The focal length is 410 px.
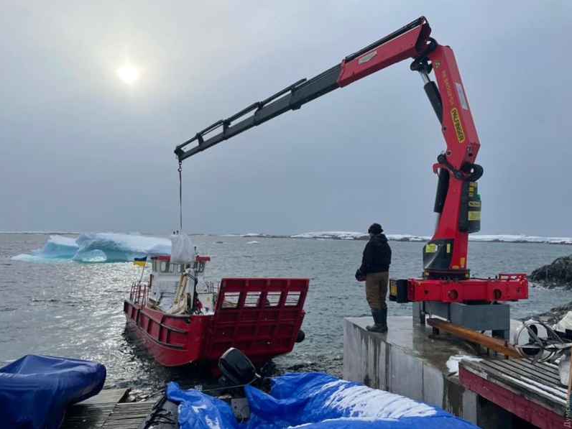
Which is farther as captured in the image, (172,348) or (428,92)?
(172,348)

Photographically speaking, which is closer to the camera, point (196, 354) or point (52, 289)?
point (196, 354)

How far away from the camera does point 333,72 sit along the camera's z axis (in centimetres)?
868

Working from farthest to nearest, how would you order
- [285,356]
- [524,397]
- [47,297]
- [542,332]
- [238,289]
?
[47,297] → [285,356] → [238,289] → [542,332] → [524,397]

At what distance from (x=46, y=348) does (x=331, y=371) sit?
980cm

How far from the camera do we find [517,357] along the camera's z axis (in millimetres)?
4789

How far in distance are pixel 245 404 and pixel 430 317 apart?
388 cm

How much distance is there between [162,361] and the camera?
441 inches

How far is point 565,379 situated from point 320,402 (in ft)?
7.57

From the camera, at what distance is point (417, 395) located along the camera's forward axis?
5176mm

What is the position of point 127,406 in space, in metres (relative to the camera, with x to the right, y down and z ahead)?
(-2.42, 2.93, 6.22)

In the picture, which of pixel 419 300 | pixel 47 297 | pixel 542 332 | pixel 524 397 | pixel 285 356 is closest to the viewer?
pixel 524 397

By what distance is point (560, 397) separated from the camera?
10.1 ft

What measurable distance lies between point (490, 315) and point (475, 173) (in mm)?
2146

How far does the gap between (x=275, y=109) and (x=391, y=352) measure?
6445 mm

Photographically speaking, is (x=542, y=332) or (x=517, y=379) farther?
(x=542, y=332)

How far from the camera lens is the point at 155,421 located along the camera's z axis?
419 cm

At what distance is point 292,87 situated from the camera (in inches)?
376

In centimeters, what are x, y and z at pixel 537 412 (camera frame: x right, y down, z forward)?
(200, 157, 323)

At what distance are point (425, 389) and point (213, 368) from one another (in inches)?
276

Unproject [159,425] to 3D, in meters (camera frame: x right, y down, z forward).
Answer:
(-1.28, 2.13, 4.12)

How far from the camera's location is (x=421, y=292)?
6148mm

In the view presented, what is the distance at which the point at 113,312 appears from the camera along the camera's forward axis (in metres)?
21.0
